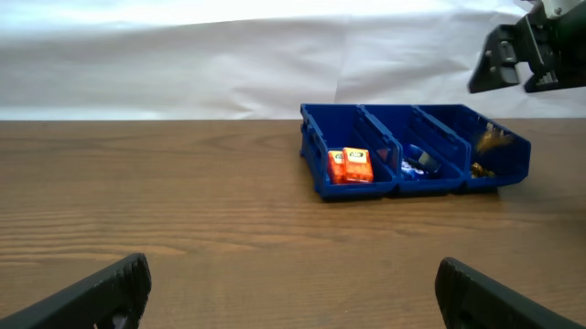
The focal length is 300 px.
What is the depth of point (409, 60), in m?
0.58
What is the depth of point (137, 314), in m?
0.09
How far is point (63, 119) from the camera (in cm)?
56.4
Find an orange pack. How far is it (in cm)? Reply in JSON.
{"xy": [357, 156], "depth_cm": 40.5}
